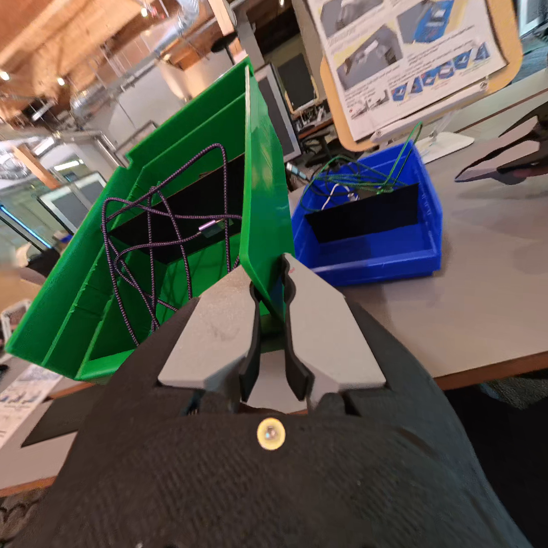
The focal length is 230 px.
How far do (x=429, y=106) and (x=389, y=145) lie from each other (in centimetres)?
30.0

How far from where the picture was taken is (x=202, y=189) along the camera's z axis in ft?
0.741

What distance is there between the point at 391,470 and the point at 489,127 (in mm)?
810

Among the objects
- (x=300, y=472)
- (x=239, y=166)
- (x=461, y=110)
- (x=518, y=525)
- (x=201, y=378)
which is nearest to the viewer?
(x=300, y=472)

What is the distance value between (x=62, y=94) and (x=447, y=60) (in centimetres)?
738.2

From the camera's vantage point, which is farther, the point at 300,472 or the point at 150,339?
the point at 150,339

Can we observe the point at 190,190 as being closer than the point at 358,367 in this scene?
No

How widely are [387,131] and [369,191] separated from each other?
141mm

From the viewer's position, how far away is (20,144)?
183.20 inches

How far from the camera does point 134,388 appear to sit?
6.2 centimetres

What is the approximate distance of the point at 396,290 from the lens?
0.327 metres

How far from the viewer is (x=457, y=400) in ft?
1.302

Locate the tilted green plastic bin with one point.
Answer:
(190, 166)

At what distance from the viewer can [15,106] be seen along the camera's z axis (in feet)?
14.201

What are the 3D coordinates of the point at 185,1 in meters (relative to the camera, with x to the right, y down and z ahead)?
(-1.303, -3.998, 3.371)

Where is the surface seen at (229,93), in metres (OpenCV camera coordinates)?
(-0.051, -0.208, 0.264)

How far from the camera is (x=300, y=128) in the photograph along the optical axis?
2.333 meters

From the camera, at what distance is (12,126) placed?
4.625 m
